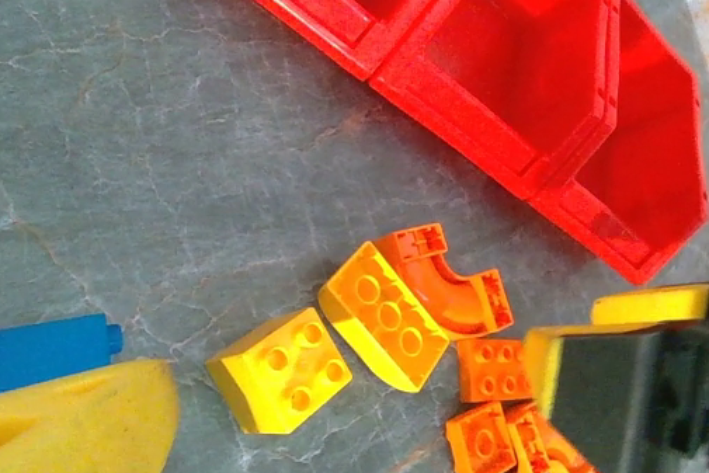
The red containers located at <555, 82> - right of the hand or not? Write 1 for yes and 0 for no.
1
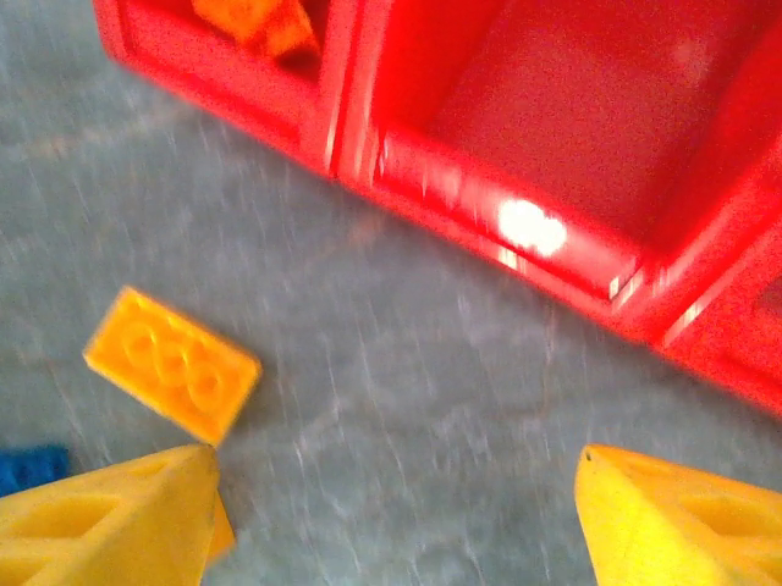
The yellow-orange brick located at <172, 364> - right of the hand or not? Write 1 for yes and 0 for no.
0
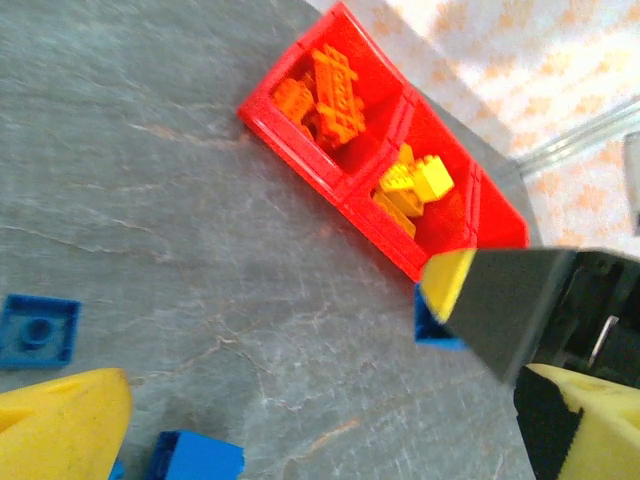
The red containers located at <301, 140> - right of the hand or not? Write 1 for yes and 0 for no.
0
